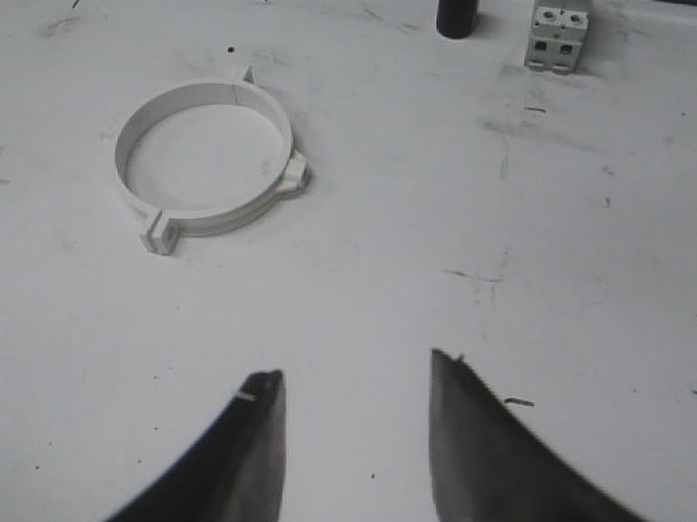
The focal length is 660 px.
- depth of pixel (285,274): 40.7 centimetres
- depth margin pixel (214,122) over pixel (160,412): 10.7 centimetres
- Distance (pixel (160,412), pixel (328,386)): 9.2 centimetres
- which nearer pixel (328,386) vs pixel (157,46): pixel (328,386)
